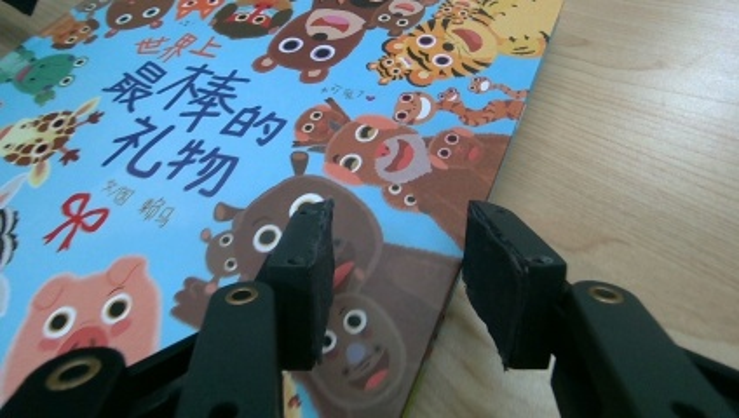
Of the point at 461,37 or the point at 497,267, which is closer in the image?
the point at 497,267

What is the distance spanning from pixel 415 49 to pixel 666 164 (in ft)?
0.354

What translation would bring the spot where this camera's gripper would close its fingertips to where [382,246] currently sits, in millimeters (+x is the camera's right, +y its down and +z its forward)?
(-5, 5, 3)

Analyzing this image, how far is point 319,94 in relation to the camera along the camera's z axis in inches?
6.14

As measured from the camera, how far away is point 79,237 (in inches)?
5.24

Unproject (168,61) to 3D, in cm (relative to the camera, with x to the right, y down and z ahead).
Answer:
(-9.8, -7.2, 18.4)

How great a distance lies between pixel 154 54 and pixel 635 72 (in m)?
0.228

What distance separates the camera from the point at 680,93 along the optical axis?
0.517 feet

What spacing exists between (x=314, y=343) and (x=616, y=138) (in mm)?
145

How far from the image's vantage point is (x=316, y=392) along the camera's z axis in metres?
0.096

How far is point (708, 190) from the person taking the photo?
133 millimetres

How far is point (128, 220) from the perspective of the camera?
0.134 m

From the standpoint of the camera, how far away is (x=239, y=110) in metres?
0.158

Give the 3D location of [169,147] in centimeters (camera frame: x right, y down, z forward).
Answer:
(-8.0, -2.5, 15.2)

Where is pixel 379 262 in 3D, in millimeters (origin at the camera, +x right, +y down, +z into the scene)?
(3, 16, 113)

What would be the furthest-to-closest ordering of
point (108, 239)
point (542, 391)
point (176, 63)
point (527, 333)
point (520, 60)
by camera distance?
point (176, 63) > point (520, 60) > point (108, 239) > point (542, 391) > point (527, 333)

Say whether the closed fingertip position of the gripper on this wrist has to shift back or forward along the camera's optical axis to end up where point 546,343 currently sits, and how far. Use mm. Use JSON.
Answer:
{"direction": "back", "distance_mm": 41}

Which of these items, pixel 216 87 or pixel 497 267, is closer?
pixel 497 267

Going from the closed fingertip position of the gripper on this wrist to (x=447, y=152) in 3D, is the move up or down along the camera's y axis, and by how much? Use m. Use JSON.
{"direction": "up", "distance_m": 0.026}

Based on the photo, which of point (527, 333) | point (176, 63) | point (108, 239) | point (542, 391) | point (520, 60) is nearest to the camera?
point (527, 333)

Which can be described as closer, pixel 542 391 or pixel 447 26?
pixel 542 391

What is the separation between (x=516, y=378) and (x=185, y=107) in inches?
6.45

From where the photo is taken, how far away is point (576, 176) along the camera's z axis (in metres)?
0.143

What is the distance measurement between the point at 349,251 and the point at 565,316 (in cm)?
6.5

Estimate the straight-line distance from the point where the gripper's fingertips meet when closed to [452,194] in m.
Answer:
0.023

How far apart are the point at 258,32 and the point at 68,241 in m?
0.124

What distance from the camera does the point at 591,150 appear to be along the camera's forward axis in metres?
0.149
